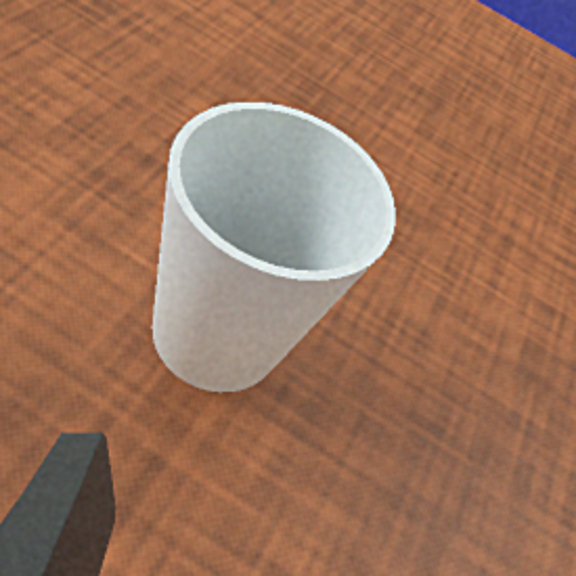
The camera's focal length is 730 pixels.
Input: What's the z-distance of the cup at (271,214) from the camera, in cm?
Output: 26 centimetres
Input: nearer the camera? the spot at (382,390) or the spot at (233,258)
Output: the spot at (233,258)
Input: What distance is the spot at (183,53) from the camera at, in cm?
Output: 37 centimetres
